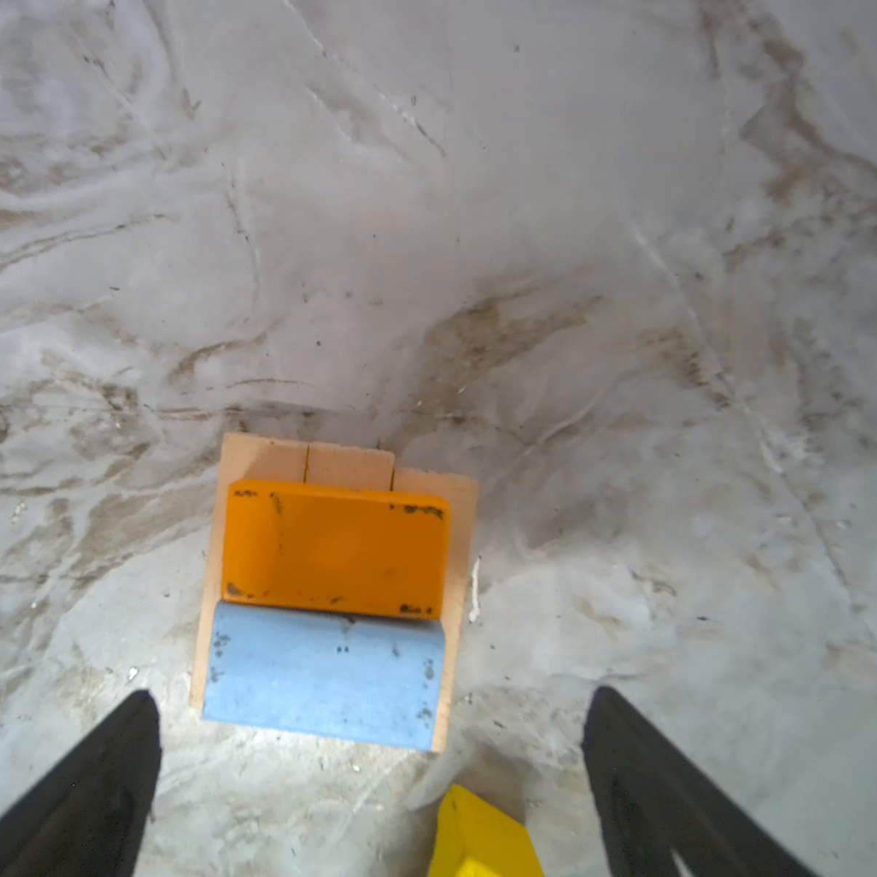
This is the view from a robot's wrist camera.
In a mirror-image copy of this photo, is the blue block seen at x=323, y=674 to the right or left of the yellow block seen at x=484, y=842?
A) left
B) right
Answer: B)
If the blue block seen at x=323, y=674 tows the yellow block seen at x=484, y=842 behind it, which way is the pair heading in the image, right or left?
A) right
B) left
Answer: B)
